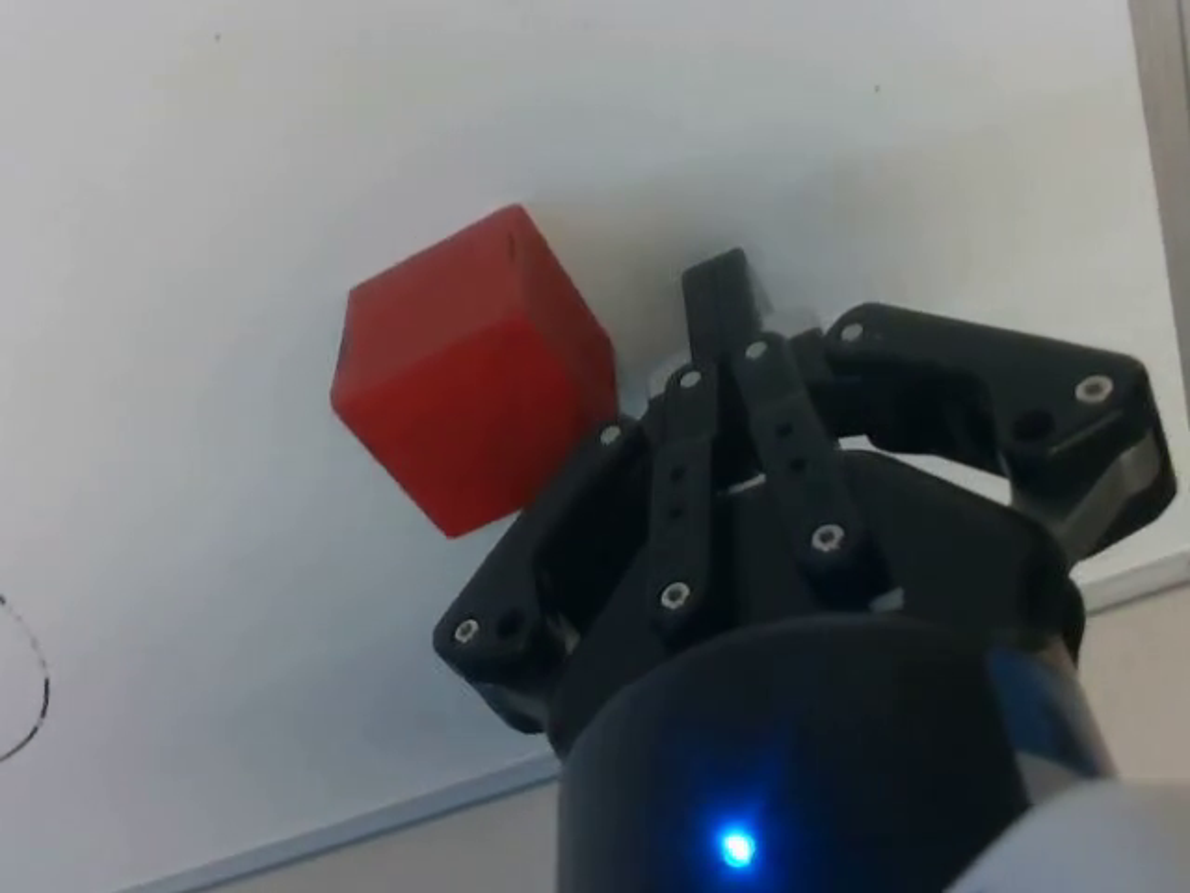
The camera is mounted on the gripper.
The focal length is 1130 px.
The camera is 24 cm above the table.
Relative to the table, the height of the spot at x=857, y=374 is 10 cm.
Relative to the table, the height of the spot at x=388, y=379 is 5 cm.
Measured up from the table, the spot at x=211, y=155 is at 0 cm.
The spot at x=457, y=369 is 5 cm above the table.
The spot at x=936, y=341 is 10 cm above the table.
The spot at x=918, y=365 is 11 cm above the table.
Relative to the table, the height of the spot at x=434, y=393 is 5 cm.
